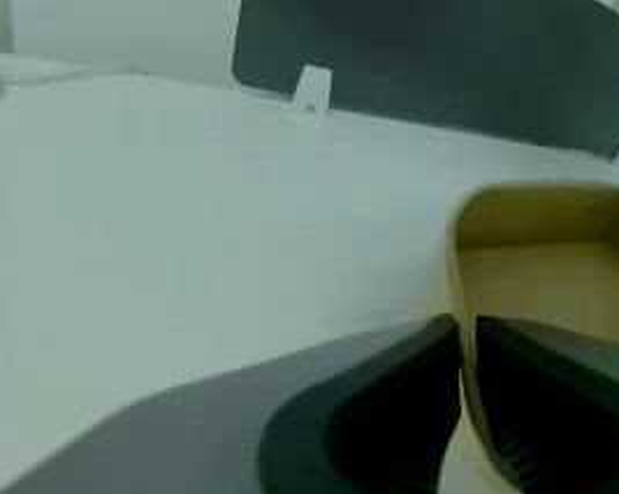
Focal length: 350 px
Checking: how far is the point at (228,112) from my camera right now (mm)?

379

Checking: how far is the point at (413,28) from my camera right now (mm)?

327

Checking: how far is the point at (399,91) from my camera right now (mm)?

390

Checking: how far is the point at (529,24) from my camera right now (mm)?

304

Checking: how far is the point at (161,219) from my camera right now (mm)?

275

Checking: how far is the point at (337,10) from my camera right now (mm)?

317

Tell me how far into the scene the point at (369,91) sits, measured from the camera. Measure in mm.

392

